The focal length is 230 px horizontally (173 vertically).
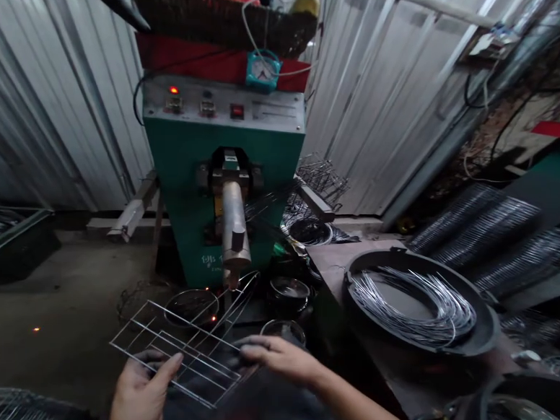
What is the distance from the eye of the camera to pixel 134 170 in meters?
1.20

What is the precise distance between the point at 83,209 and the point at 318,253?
4.687 feet

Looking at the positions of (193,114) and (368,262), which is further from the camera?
(368,262)

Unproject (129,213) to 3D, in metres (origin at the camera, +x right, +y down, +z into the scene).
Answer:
(-0.302, 0.012, 0.459)

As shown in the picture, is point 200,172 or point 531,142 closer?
point 200,172

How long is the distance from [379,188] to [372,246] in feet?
2.85

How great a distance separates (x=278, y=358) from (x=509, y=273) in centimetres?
163.6

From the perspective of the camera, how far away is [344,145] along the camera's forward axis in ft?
4.32

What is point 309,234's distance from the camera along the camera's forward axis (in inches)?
48.29

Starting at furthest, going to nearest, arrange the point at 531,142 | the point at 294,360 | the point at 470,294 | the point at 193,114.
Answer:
the point at 531,142 > the point at 470,294 > the point at 193,114 > the point at 294,360

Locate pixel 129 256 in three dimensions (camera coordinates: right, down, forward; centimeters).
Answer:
(-91.7, 37.9, 134.7)

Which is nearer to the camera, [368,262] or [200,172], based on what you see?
[200,172]

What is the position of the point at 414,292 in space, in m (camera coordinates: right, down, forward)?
(0.417, 0.339, 0.677)

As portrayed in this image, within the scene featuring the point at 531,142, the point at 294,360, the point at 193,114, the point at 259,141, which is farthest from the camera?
the point at 531,142

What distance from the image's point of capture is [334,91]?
1103 millimetres

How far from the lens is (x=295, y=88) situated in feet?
2.04

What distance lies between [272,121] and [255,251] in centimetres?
52.4

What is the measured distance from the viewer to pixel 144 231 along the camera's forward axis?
1.48m

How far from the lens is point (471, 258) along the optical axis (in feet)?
4.60

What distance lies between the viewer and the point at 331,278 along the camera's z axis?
71.0 cm

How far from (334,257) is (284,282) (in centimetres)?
38.3

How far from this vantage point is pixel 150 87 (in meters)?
0.51

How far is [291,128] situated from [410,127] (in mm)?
1117
